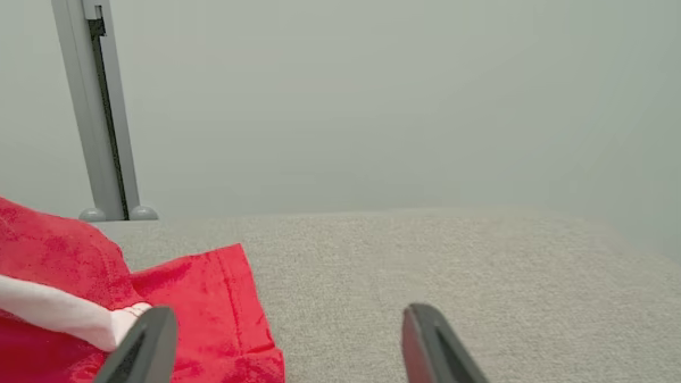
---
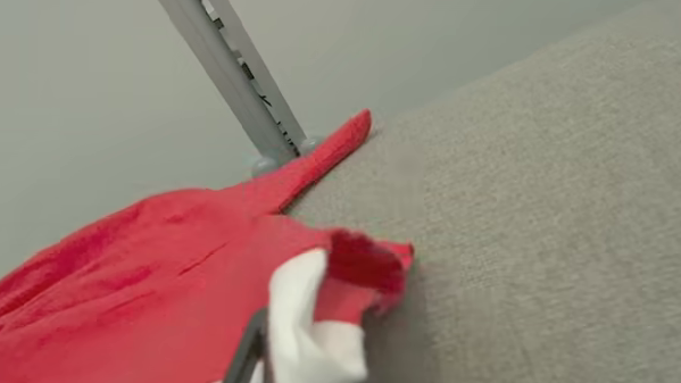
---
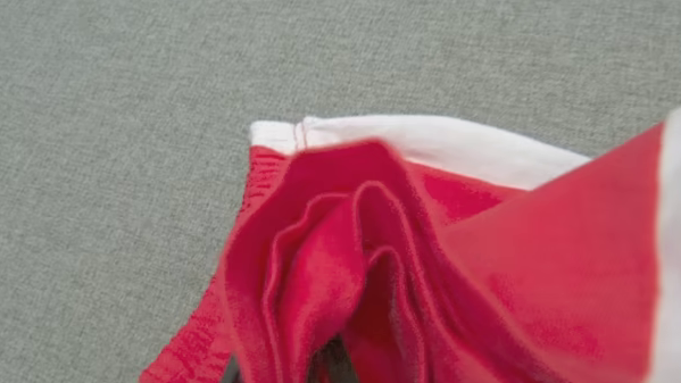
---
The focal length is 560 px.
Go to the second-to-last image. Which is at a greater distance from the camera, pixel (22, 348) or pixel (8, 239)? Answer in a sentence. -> Of the two, pixel (22, 348) and pixel (8, 239), the farther is pixel (8, 239).
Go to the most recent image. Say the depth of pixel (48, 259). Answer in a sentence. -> From where the picture was taken, pixel (48, 259) is about 0.212 meters away.
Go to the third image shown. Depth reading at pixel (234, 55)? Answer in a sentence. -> Measured from the camera, pixel (234, 55) is 0.249 meters away.
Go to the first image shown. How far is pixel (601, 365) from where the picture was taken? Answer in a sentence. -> From the lens, pixel (601, 365) is about 0.304 meters away.
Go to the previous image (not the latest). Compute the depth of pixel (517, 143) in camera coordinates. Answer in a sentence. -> The depth of pixel (517, 143) is 0.274 meters.
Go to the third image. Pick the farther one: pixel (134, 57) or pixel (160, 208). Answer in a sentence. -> Given pixel (134, 57) and pixel (160, 208), the farther one from the lens is pixel (134, 57).
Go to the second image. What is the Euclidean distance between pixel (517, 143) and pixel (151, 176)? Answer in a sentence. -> Between pixel (517, 143) and pixel (151, 176), the distance is 0.595 meters.
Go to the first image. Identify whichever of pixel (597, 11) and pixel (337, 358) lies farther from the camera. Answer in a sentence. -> Of pixel (597, 11) and pixel (337, 358), the one with the larger depth is pixel (597, 11).
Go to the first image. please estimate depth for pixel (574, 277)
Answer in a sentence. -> Pixel (574, 277) sits 0.399 meters from the camera.
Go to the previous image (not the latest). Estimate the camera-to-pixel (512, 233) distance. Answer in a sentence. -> Relative to the camera, pixel (512, 233) sits at a depth of 0.222 meters.
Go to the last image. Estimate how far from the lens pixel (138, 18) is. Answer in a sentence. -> From the lens, pixel (138, 18) is about 0.273 meters away.
